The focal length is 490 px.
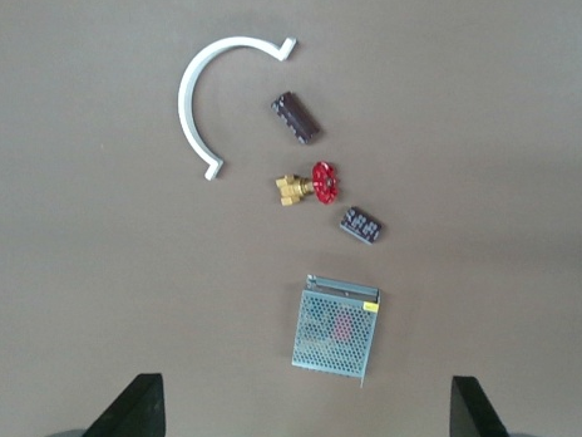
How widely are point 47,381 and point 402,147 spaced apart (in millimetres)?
637

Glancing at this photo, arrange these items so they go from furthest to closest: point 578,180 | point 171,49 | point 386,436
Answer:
point 386,436 > point 171,49 > point 578,180

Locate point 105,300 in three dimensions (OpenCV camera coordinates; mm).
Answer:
(-263, 118, 723)

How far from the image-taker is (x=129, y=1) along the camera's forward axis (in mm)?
611

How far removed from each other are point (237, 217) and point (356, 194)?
162 millimetres

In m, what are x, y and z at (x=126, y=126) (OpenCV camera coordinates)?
(-0.212, -0.120, 0.652)

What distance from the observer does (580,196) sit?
0.565m

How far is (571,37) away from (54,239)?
71.7 centimetres

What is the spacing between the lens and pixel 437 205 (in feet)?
1.971

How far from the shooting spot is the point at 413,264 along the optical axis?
0.626 m

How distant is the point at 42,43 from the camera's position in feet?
2.116

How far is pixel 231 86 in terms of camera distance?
61.3 centimetres

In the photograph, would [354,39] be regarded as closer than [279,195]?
Yes

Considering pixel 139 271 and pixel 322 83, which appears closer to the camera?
pixel 322 83

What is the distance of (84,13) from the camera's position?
0.625 m

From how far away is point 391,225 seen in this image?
61.8 cm
